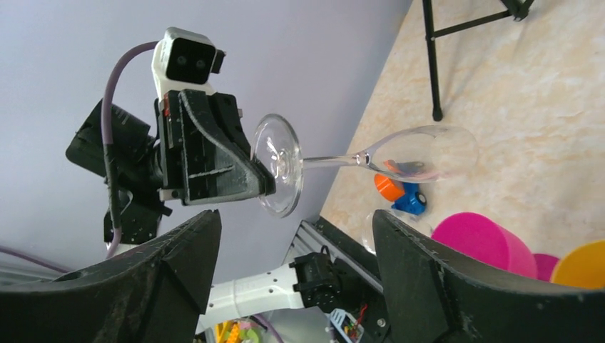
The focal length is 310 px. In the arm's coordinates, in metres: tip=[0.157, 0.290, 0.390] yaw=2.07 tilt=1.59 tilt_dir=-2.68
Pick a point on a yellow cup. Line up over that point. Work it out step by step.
Yellow cup: pixel (578, 271)
Going straight down, the gripper lands at: (600, 338)
Offset right in the picture ≈ 0.048 m (measured in the arm's xy plane; from this camera angle, the point appears left of the landing spot)
Offset up in the picture ≈ 0.011 m
Picture right, in the arm's axes = (cos(yaw), sin(yaw)) = (cos(2.07), sin(2.07)) = (-0.479, 0.878)
Picture up, in the arm's axes = (-sin(yaw), cos(yaw)) = (-0.878, -0.479)
Move = offset right × picture right + offset up × picture up = 0.048 × (-0.479, 0.878) + 0.011 × (-0.878, -0.479) = (-0.033, 0.037) m
Goal = tip + move = (0.157, 0.290) + (-0.033, 0.037) = (0.124, 0.327) m
Length of the move = √((-0.033)² + 0.037²) = 0.050 m
Lined up before the move (within 0.02 m)? 0.050 ≥ 0.02, so no
